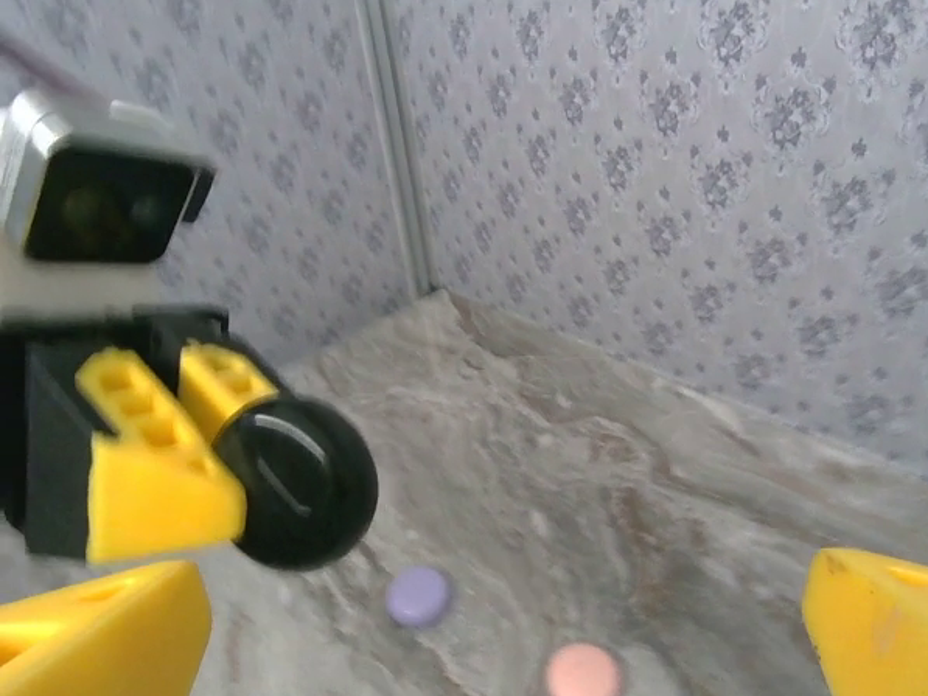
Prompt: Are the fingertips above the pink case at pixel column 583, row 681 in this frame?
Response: yes

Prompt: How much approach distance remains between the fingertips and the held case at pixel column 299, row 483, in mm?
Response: 58 mm

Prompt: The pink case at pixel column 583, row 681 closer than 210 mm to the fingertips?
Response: no

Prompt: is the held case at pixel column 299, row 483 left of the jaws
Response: yes

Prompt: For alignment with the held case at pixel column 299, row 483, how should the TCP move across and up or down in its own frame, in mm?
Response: left by 52 mm and down by 25 mm

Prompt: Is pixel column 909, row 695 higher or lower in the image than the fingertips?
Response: lower

